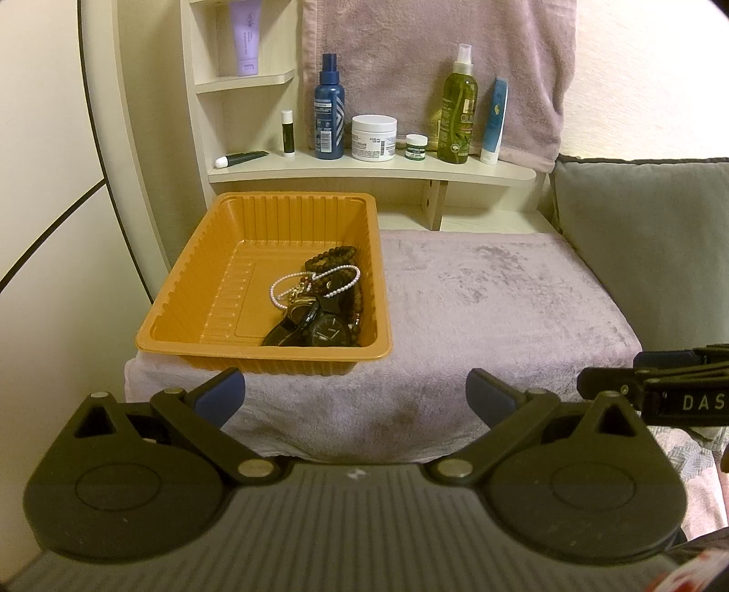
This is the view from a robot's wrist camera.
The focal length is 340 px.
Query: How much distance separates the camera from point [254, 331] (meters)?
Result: 0.339 m
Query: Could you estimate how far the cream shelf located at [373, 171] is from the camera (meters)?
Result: 0.442 m
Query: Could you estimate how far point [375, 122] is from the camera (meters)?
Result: 0.427 m
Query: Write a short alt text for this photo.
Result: A robot gripper facing an orange bin of bracelets, with toiletries on a cream shelf behind it.
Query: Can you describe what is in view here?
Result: A yellow-orange plastic bin holding beaded bracelets and a black item that looks like a watch sits on a cloth-covered surface. Behind it, a cream shelf unit holds bottles, tubes and jars in front of a hanging towel, with a grey cushion off to the right. The dark jaws of a gripper reach in from the bottom of the photo.
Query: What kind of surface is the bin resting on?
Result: It is resting on a flat surface covered with a soft, greyish-mauve cloth.
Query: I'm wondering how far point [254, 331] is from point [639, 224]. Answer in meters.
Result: 0.525 m
